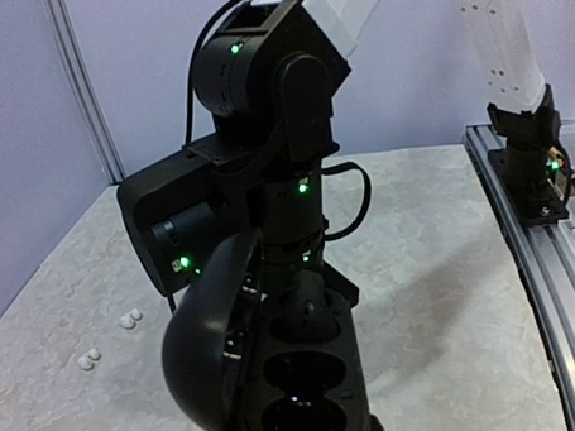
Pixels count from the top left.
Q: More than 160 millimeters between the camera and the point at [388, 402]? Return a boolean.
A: True
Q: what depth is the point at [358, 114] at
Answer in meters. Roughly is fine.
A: 0.75 meters, roughly.
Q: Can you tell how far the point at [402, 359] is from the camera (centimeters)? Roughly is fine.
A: Roughly 37 centimeters.
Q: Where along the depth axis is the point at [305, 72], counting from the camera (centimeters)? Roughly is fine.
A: The point at [305, 72] sits about 21 centimeters away.
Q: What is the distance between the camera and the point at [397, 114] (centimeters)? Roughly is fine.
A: I'd estimate 74 centimeters.
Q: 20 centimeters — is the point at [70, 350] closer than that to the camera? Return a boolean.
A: False
